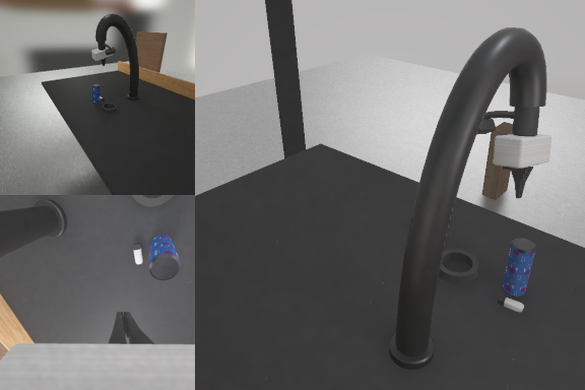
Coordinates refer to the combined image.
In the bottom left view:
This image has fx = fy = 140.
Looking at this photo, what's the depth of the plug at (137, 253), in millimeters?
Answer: approx. 348 mm
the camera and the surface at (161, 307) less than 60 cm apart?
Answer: yes
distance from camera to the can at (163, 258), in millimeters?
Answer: approx. 224 mm
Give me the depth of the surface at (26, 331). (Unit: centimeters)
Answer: approx. 84.3 cm
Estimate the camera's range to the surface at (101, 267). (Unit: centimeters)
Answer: approx. 42.5 cm
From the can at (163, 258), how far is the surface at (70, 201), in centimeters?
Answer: approx. 27.5 cm
